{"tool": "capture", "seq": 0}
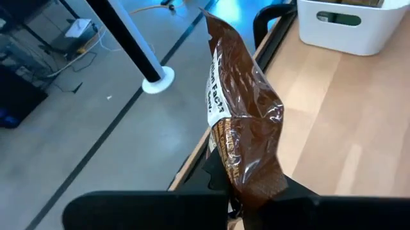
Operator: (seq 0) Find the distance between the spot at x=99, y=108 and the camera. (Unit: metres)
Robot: 1.801 m
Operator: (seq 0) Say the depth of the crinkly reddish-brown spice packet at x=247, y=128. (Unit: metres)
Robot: 0.074 m
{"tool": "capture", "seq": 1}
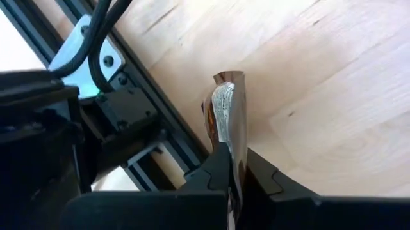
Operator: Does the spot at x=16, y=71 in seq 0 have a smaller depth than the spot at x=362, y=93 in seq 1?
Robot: no
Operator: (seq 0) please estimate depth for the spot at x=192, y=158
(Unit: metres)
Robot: 0.288 m
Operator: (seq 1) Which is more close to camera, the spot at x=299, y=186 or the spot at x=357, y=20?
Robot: the spot at x=299, y=186
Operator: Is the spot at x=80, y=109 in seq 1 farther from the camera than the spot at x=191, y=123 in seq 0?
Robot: no
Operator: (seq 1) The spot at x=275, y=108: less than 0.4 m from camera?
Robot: yes
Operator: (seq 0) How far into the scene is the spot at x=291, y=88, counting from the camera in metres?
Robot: 0.319 m
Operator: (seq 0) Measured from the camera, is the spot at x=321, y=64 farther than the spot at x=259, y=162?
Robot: yes
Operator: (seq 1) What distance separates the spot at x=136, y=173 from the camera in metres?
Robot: 0.202 m
